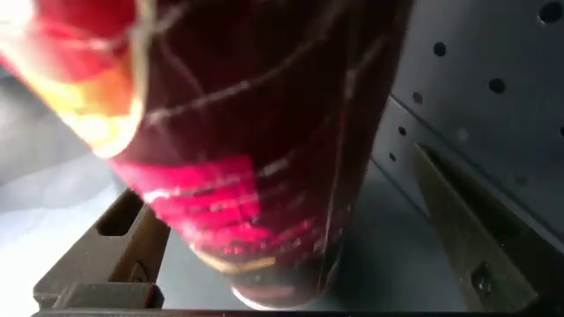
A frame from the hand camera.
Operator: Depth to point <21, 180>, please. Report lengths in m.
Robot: Point <21, 180> has a depth from the camera of 0.209 m.
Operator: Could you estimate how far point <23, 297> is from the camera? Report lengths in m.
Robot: The camera sees point <23, 297> at a depth of 0.163 m.
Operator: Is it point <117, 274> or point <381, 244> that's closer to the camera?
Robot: Between point <117, 274> and point <381, 244>, the one that comes first in depth is point <117, 274>.
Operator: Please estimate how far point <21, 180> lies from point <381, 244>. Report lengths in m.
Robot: As the crow flies, point <21, 180> to point <381, 244> is 0.254 m.
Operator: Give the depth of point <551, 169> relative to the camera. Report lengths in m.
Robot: The depth of point <551, 169> is 0.094 m.
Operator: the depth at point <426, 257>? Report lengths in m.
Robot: In this image, the depth of point <426, 257> is roughly 0.160 m.
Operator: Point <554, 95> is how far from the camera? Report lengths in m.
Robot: Point <554, 95> lies at roughly 0.084 m from the camera.
